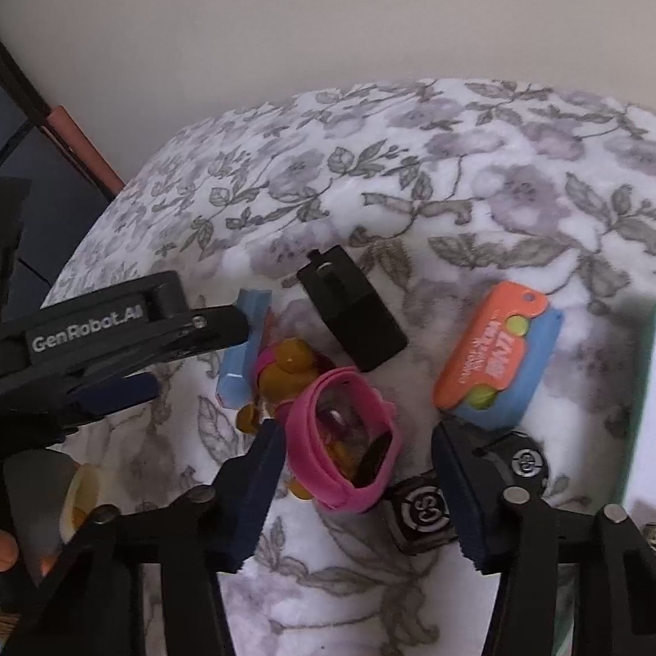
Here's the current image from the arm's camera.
The physical width of the pink wristband located at 312,467 comes out to 4.8 cm.
The range from the camera to the pink wristband located at 312,467 is 11.6 cm.
